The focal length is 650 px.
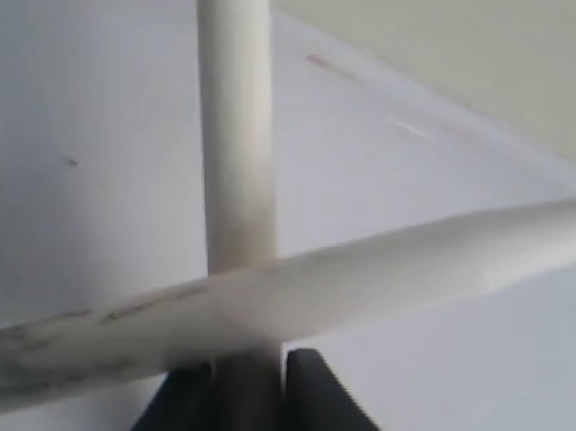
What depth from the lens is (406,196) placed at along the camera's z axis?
183 mm

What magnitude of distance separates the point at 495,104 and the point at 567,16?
4.5 centimetres

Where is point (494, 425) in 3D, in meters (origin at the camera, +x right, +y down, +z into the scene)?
(0.053, 0.054, 0.175)

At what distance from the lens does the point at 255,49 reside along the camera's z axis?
4.30 inches

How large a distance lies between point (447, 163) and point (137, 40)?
9.2 cm

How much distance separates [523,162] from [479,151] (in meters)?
0.014

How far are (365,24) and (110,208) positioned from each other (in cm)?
9.2

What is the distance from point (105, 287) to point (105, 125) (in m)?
0.042

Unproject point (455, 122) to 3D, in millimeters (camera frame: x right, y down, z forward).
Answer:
(48, -27, 193)

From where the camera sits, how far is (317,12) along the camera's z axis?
19.1 cm

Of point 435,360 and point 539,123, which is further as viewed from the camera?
point 539,123

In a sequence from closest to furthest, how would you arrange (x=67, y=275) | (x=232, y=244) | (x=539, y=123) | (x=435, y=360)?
(x=232, y=244) → (x=67, y=275) → (x=435, y=360) → (x=539, y=123)

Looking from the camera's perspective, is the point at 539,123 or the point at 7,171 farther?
the point at 539,123

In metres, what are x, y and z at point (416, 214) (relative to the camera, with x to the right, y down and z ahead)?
(0.035, 0.000, 0.182)

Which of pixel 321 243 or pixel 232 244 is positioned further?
pixel 321 243

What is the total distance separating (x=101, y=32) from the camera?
6.67 inches

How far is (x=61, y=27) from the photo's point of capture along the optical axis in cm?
16.7

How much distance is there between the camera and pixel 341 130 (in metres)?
0.182

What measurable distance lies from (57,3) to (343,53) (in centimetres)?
7.9

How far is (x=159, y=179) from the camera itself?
16.5 cm

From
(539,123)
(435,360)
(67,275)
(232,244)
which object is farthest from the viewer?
(539,123)

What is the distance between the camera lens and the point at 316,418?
3.58 inches

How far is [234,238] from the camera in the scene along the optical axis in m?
0.108
